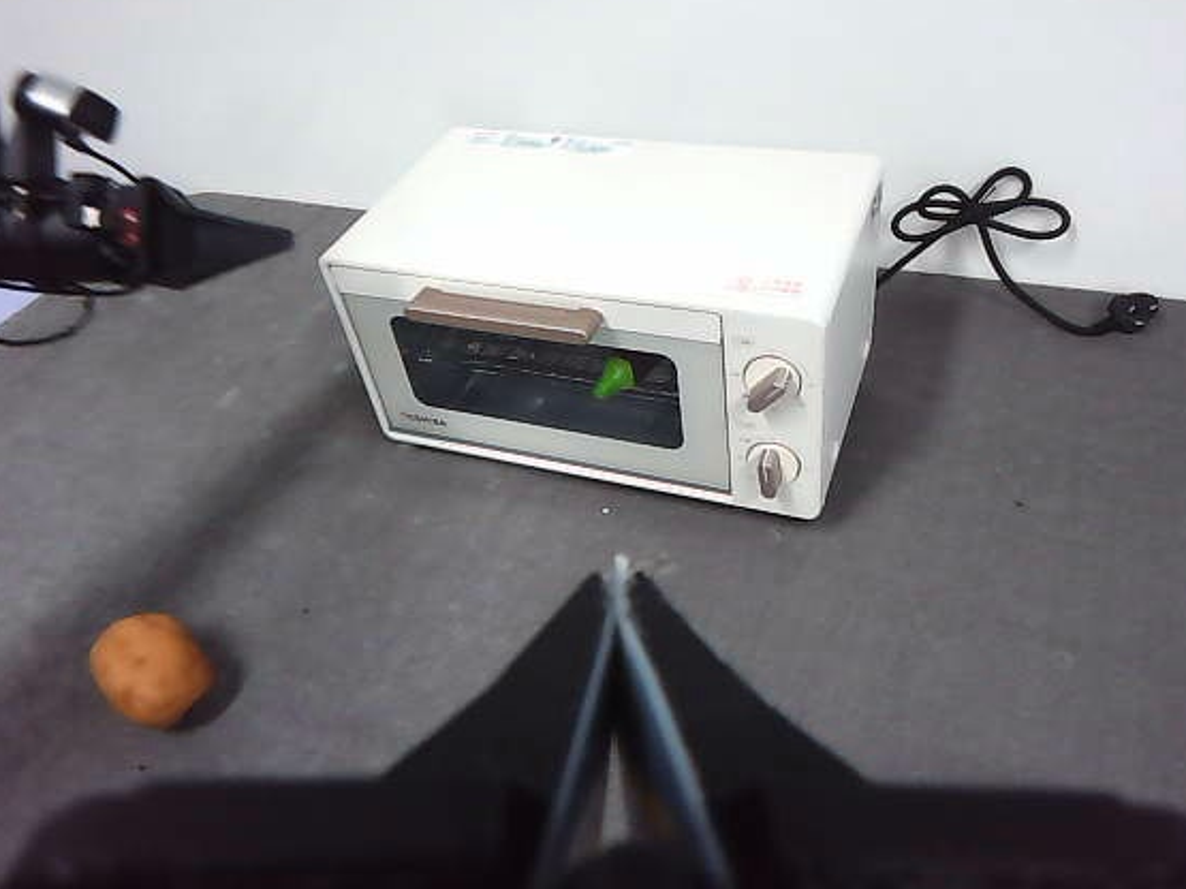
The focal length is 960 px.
Please work out how wide the potato is. Use a full sentence.
The potato has a width of 7.8 centimetres.

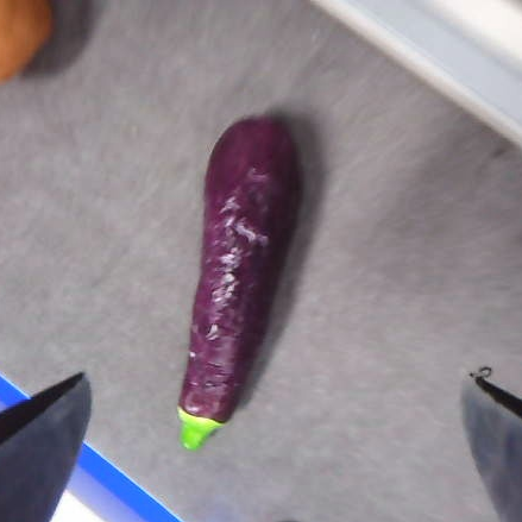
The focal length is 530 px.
Please work out how wide the eggplant is. Use a full sentence.
The eggplant has a width of 3.7 centimetres.

